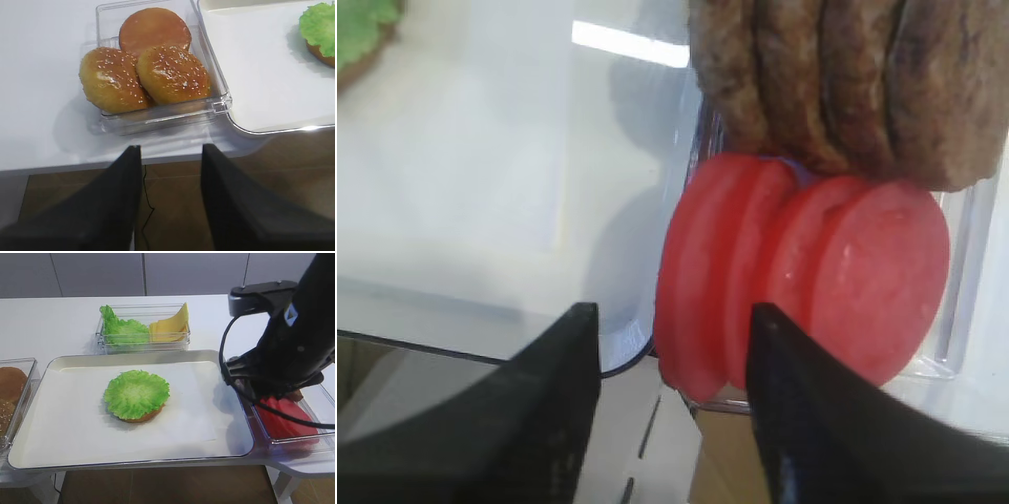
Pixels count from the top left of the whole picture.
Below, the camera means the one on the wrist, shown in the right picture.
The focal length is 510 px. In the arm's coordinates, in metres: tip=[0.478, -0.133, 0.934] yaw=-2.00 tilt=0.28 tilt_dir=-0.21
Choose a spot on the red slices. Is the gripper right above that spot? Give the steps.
Red slices: at (810, 273)
Spot straight below the gripper: (680, 310)
Offset right in the image ≈ 0.044 m
Offset up in the image ≈ 0.007 m
Image right, in the arm's axes = (cos(yaw), sin(yaw)) = (cos(-2.00), sin(-2.00)) = (-0.416, -0.909)
Image up, in the arm's axes = (-sin(yaw), cos(yaw)) = (0.909, -0.416)
Move = offset right × image right + offset up × image up = 0.044 × (-0.416, -0.909) + 0.007 × (0.909, -0.416) = (-0.012, -0.043) m
New position = tip + move = (0.478, -0.133) + (-0.012, -0.043) = (0.466, -0.176) m
Length of the move = √((-0.012)² + (-0.043)²) = 0.045 m
Lined up (within 0.02 m)? 0.045 ≥ 0.02, so no
